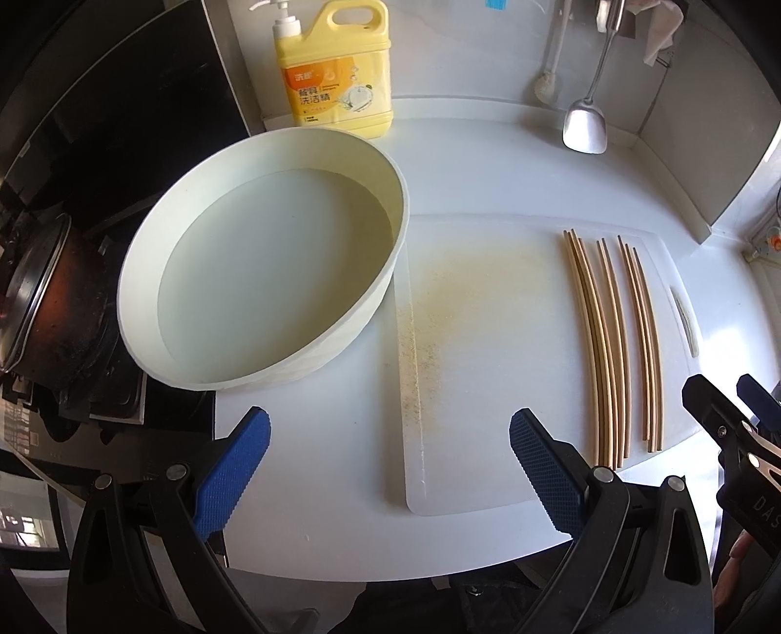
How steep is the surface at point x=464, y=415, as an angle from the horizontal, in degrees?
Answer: 1
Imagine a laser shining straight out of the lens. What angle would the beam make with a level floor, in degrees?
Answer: 65
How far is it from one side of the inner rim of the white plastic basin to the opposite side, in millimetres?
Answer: 276
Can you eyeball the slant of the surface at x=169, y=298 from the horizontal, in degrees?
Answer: 2
